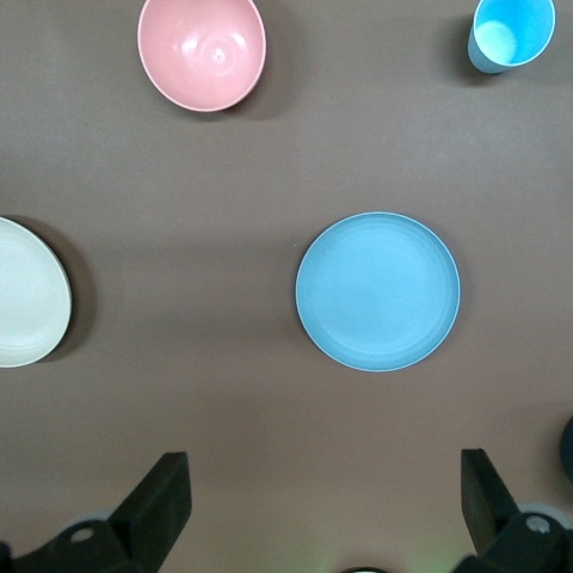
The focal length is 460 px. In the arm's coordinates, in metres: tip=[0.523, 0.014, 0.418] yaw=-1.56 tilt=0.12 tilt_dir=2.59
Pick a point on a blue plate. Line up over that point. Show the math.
Blue plate: pixel (376, 281)
Going straight down, the gripper lands at: (366, 263)
Gap right in the picture ~ 0.012 m
Gap up in the picture ~ -0.022 m
Picture right, in the arm's axes = (cos(yaw), sin(yaw)) = (cos(-1.56), sin(-1.56)) = (0.011, -1.000)
Picture up, in the arm's axes = (-sin(yaw), cos(yaw)) = (1.000, 0.011)
Move = gap right * picture right + gap up * picture up = 0.012 * (0.011, -1.000) + (-0.022) * (1.000, 0.011) = (-0.022, -0.012) m
New position = tip + move = (0.523, 0.014) + (-0.022, -0.012) = (0.501, 0.002) m
Distance to move = sqrt((-0.022)**2 + (-0.012)**2) = 0.025 m
Already lined up (within 0.02 m)? 0.025 >= 0.02, so no
